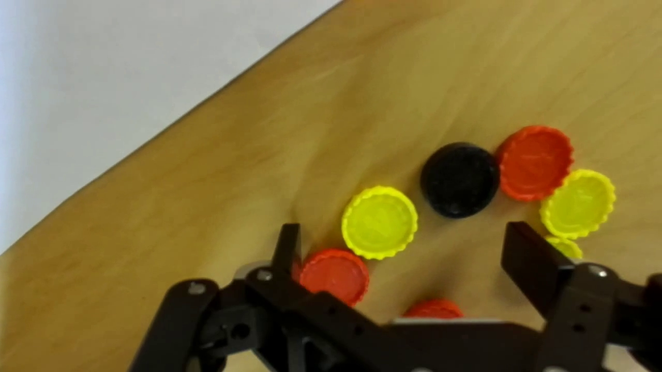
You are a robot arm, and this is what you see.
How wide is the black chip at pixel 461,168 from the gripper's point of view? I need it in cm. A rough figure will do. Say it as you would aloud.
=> three centimetres
